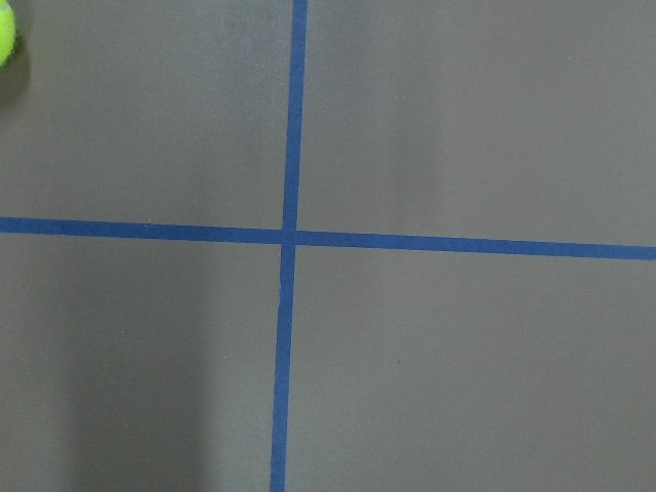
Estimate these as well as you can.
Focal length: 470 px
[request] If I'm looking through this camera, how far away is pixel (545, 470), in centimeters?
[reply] about 34.3 cm
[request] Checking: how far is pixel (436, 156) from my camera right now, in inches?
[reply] about 13.4 in
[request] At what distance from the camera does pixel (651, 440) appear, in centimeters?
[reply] about 35.3 cm
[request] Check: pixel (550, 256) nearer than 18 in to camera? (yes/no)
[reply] yes
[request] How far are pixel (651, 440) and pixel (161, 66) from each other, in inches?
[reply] about 17.6 in
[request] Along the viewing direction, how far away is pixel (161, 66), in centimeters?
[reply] about 32.0 cm
